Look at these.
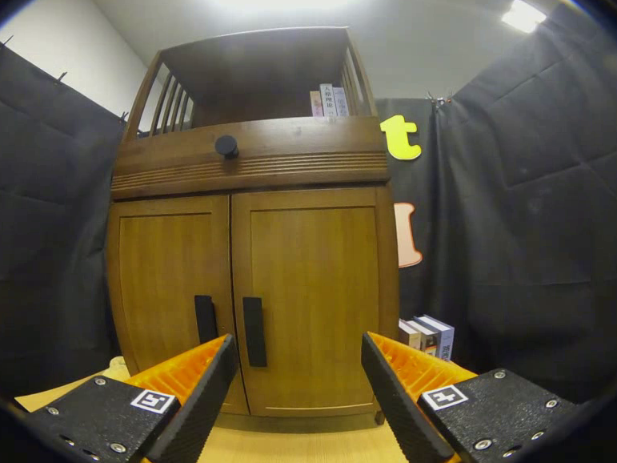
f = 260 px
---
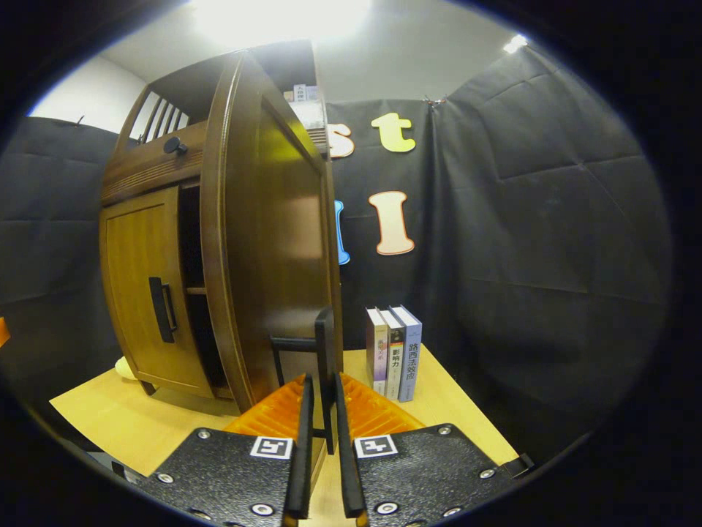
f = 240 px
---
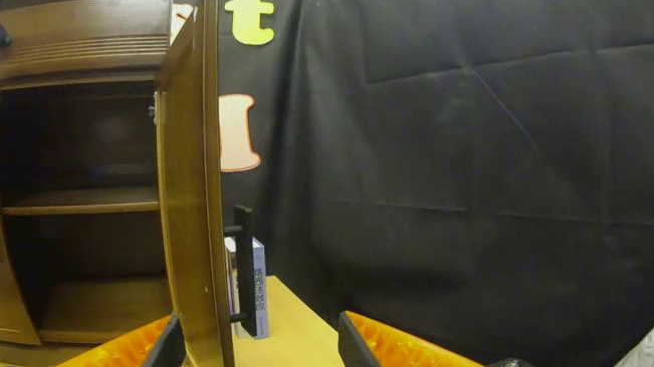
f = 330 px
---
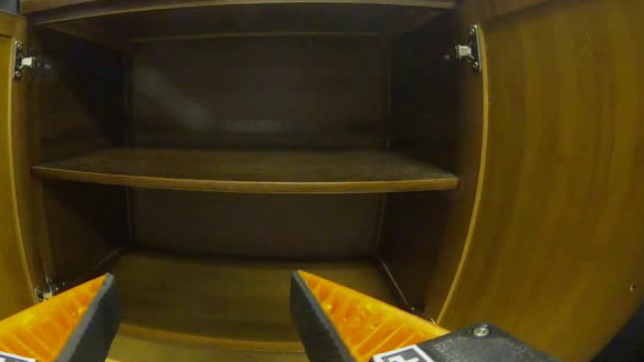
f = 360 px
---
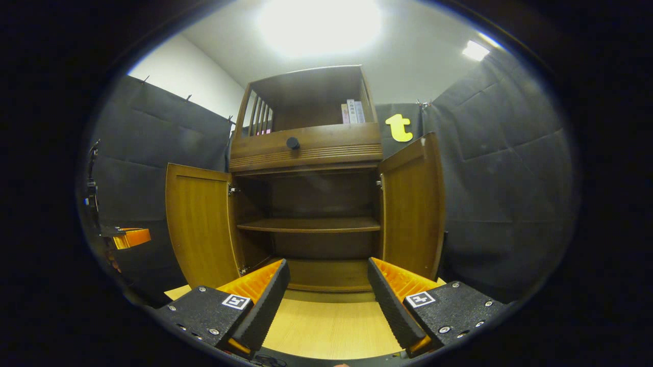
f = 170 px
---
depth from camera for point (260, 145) Approximately 53.4 cm
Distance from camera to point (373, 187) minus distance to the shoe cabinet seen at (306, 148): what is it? Approximately 15.7 cm
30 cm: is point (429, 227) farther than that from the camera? No
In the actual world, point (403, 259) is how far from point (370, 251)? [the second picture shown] Approximately 14.9 cm
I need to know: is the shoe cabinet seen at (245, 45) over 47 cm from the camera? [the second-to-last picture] Yes
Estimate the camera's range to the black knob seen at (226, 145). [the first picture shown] Approximately 39.0 cm
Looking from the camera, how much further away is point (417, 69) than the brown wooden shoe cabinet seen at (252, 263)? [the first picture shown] Approximately 88.7 cm
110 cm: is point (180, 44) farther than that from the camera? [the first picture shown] No
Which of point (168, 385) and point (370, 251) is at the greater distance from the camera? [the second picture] Point (370, 251)
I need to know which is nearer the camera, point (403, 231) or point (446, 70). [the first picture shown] Point (403, 231)
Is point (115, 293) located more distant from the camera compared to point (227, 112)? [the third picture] No
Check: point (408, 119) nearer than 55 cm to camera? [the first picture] No
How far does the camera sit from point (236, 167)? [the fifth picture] Approximately 53.1 cm
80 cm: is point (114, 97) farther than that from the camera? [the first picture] Yes
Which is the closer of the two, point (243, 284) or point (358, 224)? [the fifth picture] Point (243, 284)
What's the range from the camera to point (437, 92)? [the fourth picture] Approximately 44.7 cm
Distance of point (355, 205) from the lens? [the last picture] Approximately 82.8 cm
